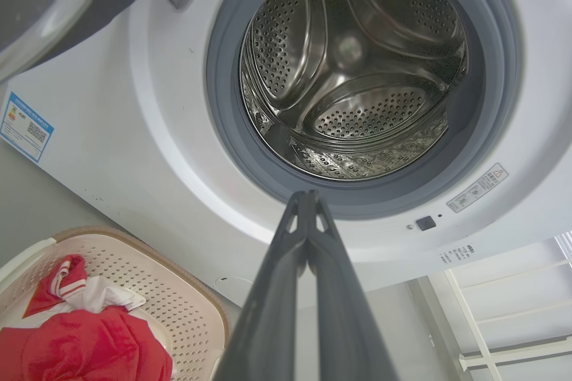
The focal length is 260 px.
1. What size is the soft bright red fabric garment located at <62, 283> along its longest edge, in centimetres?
9.6 centimeters
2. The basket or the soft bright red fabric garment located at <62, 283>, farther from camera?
the basket
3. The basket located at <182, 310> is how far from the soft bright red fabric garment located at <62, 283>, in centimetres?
17.6 centimeters
